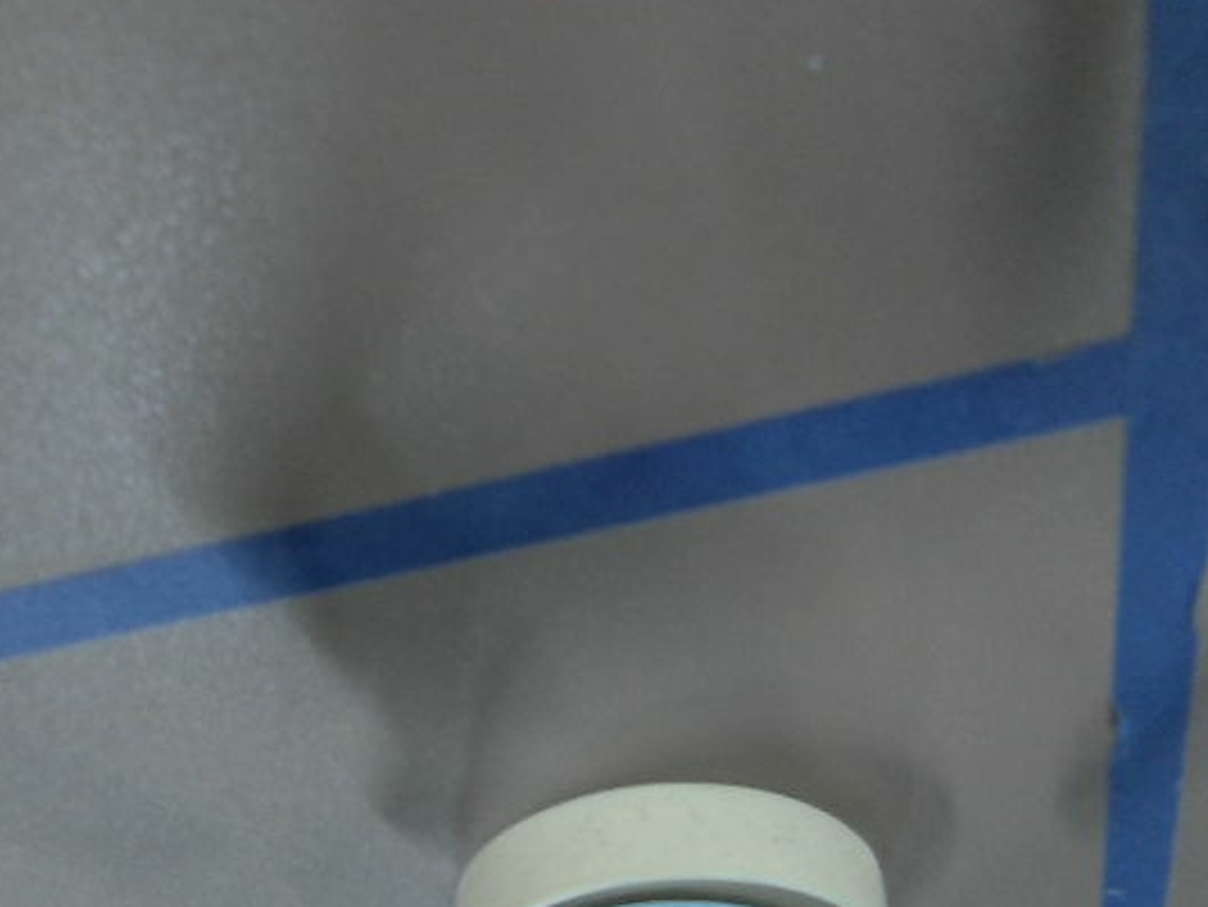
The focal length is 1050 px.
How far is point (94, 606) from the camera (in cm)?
13.3
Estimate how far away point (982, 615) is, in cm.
13.8
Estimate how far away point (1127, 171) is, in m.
0.101
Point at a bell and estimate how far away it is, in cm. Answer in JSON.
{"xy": [671, 876], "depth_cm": 13.9}
